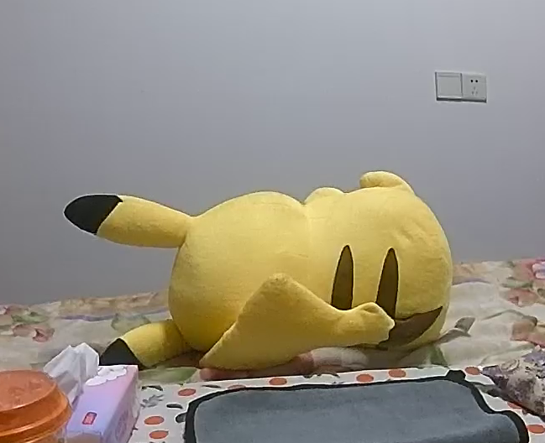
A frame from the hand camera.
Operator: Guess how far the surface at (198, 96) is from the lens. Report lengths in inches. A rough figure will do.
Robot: 74
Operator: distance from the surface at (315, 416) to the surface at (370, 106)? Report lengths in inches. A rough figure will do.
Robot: 58
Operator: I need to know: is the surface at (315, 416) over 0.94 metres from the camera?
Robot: no
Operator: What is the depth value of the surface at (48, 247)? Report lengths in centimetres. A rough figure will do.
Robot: 190
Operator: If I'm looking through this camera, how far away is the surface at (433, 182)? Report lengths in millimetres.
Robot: 1995
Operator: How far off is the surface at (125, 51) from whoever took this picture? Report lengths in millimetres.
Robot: 1849
